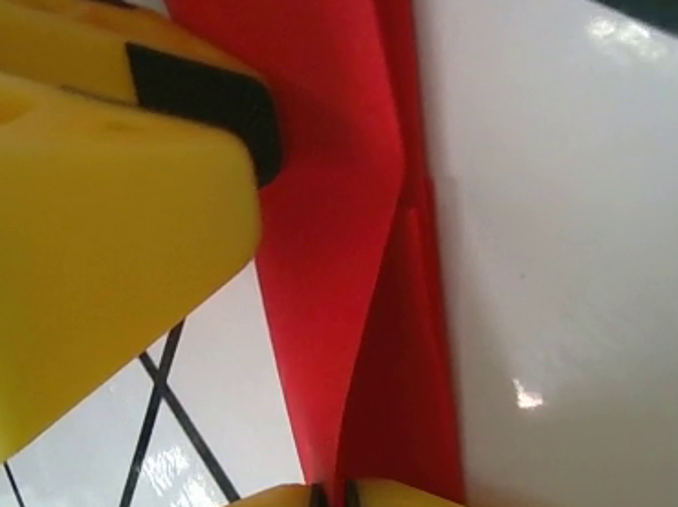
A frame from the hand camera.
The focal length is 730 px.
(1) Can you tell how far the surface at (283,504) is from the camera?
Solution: About 8cm.
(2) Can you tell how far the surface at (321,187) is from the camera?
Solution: About 10cm.
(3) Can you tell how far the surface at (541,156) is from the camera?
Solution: About 8cm.
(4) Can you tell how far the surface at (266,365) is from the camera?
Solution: About 12cm.
